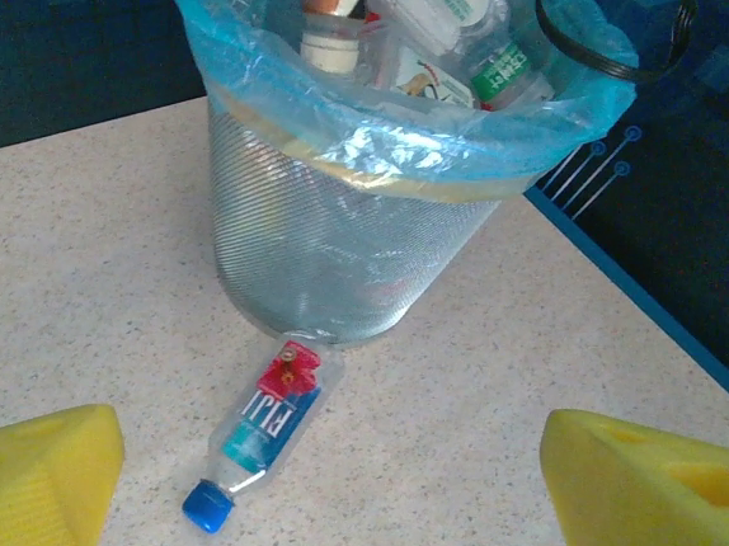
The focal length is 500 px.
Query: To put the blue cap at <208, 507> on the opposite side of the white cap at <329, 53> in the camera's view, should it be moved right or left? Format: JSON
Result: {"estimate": "right"}
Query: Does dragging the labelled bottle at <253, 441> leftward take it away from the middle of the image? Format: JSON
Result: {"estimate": "yes"}
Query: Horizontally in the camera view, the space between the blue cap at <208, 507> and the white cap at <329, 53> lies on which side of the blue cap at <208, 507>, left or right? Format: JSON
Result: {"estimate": "right"}
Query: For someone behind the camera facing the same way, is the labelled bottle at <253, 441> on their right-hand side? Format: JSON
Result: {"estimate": "no"}
